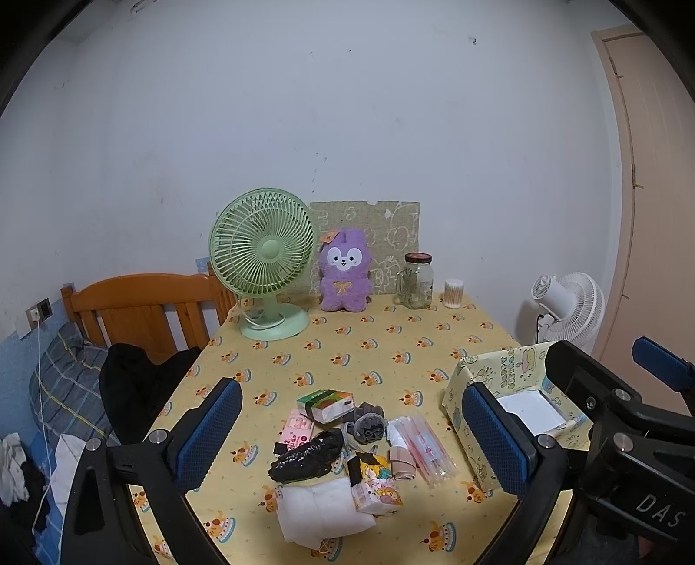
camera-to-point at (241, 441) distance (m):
0.31
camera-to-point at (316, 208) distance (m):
0.70
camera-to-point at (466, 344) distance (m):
0.52
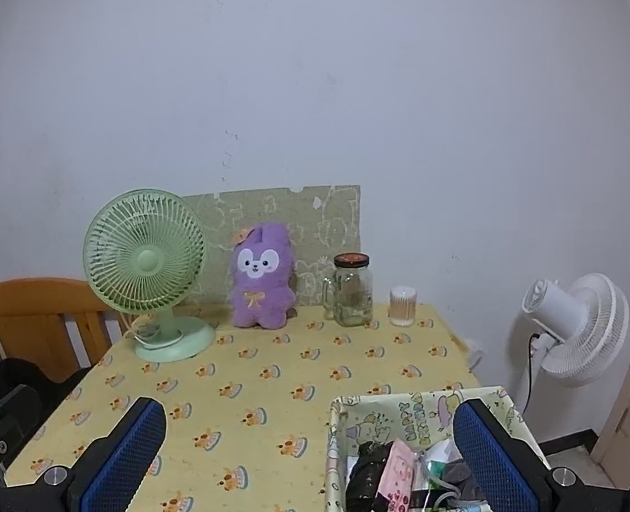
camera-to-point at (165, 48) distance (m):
0.66
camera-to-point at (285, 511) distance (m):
0.29
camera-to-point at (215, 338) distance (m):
0.68
